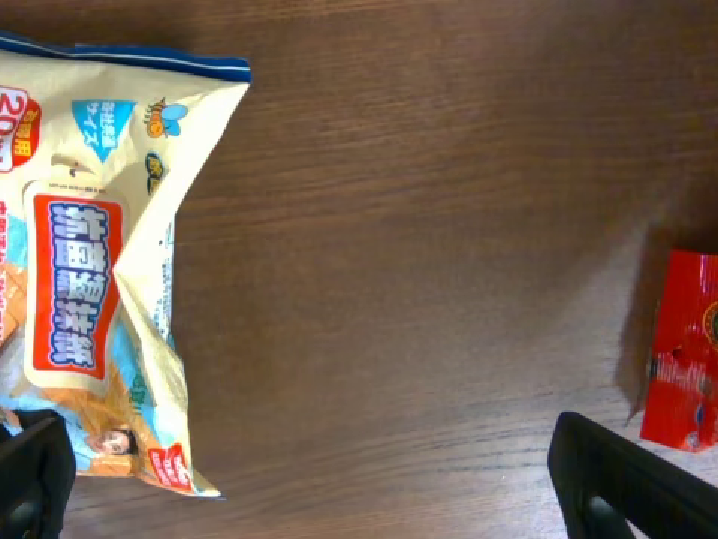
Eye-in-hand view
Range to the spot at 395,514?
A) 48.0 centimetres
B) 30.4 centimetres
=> B
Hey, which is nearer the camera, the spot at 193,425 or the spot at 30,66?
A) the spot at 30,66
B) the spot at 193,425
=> A
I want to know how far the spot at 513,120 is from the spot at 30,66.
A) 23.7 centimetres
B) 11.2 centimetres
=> A
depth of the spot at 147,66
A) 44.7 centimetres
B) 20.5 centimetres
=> B
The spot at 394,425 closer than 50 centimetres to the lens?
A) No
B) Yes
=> B
